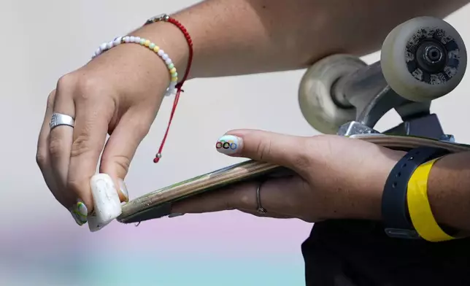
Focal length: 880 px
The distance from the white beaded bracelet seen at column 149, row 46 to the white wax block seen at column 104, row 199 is 128 millimeters.
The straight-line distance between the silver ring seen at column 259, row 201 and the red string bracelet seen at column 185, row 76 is 151 millimeters.
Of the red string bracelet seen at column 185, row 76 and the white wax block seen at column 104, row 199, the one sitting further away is the red string bracelet.
